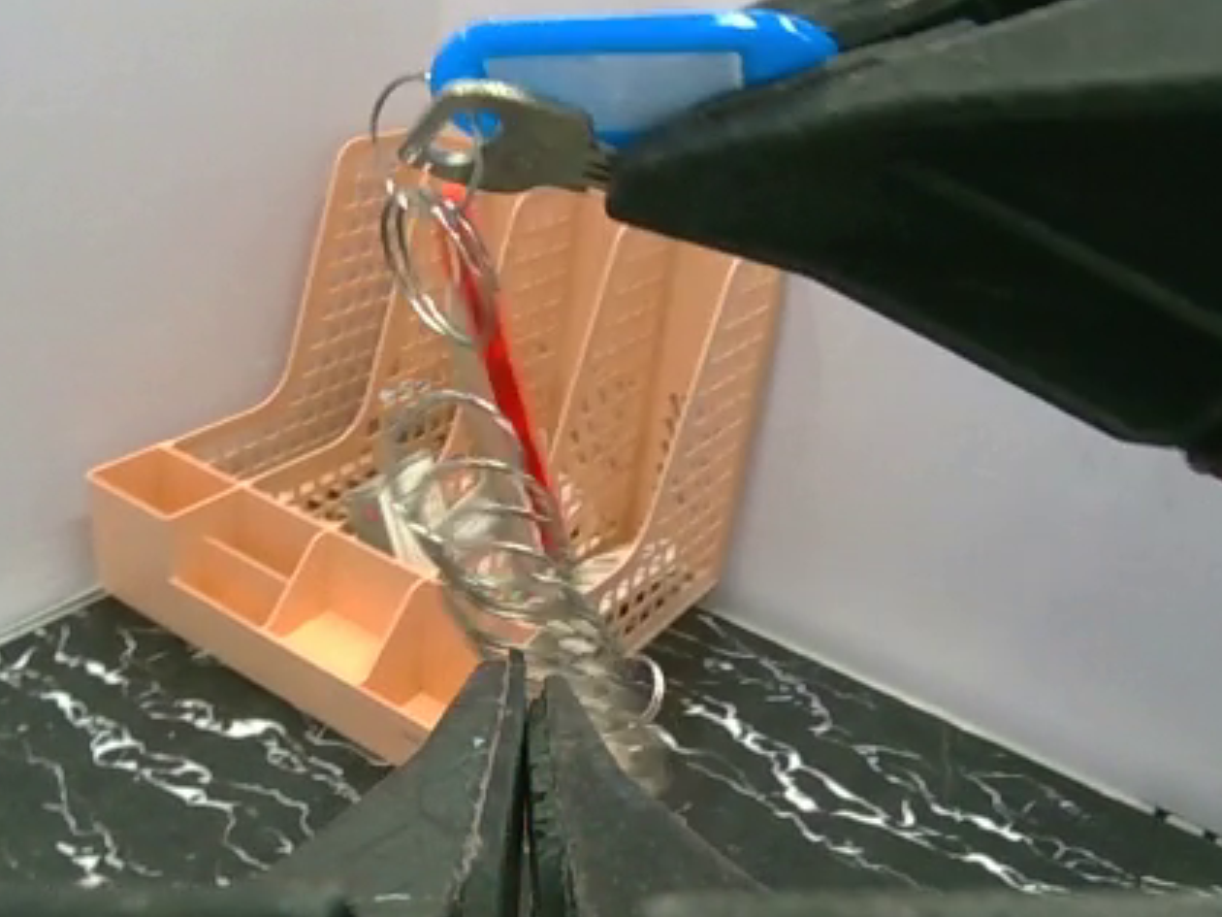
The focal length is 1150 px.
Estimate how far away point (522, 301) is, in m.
0.797
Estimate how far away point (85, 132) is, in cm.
67.8
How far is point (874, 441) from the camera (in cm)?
76.8
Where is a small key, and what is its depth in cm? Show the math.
Pixel: (536, 144)
Edges: (424, 116), (608, 171)
Apparent size = √((608 - 424)² + (171 - 116)²) = 192 px
Actual size ≈ 2.3 cm
Distance from the camera = focal length × actual size / apparent size = 1150 × 2.3 / 192 = 13.8 cm
